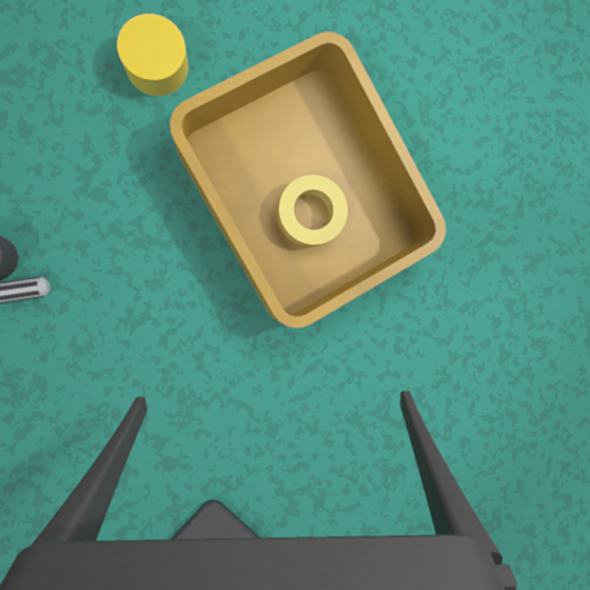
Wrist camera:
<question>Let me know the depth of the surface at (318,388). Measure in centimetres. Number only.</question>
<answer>40.5</answer>
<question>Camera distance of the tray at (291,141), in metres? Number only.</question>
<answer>0.398</answer>
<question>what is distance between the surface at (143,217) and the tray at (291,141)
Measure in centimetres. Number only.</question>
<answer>13.4</answer>
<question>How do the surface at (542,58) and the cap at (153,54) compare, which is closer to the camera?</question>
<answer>cap at (153,54)</answer>
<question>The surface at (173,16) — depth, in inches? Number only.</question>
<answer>15.2</answer>
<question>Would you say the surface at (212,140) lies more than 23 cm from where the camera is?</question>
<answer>Yes</answer>
